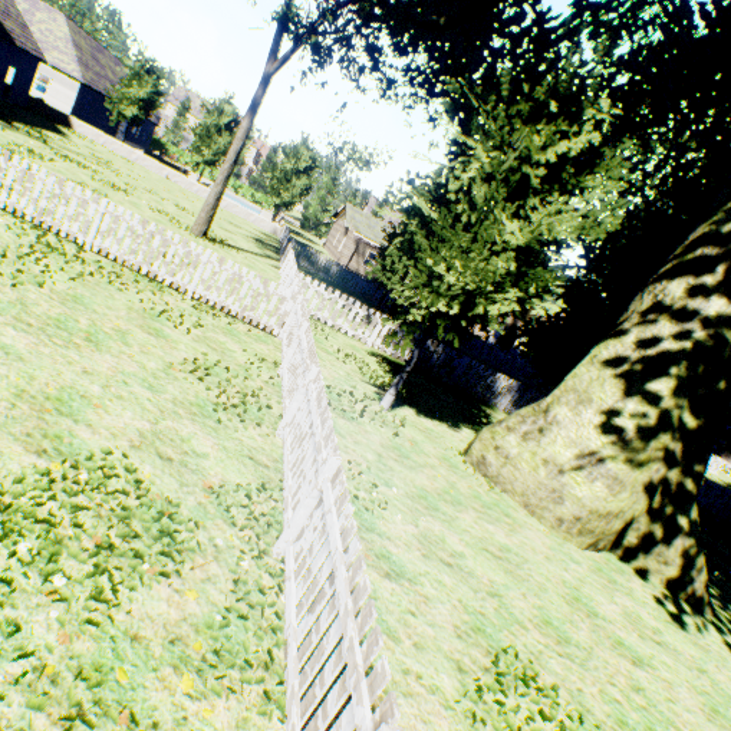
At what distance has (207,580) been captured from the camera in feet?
13.5

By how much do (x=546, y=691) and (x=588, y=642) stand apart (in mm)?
1787

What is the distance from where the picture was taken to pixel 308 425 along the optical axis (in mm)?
6085

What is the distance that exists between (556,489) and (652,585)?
2.77 metres

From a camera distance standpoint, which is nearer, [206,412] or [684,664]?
[206,412]

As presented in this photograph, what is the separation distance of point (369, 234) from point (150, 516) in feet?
137

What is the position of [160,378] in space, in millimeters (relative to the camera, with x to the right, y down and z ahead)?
(-3148, 188, 6789)

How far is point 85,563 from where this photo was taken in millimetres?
3599

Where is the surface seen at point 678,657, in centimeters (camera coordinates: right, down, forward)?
(479, 448, 779)

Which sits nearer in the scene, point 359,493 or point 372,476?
point 359,493

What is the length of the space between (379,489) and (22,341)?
18.2 feet

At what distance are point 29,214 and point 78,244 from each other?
1.14 metres

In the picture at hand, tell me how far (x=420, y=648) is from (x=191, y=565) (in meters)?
2.46

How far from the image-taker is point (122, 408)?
5635 mm

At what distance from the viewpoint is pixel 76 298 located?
769cm

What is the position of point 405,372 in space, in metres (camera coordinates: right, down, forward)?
(0.89, 0.14, 10.84)

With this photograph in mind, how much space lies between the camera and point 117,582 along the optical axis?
3.56 metres

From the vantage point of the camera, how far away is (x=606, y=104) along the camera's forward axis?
859 cm

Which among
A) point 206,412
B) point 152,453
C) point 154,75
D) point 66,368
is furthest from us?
point 154,75

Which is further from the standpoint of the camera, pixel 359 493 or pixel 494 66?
pixel 494 66

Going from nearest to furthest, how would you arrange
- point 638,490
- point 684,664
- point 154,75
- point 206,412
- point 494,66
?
point 206,412
point 684,664
point 494,66
point 638,490
point 154,75

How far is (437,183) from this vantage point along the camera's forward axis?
9371mm

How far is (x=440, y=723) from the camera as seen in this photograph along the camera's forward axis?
4210mm
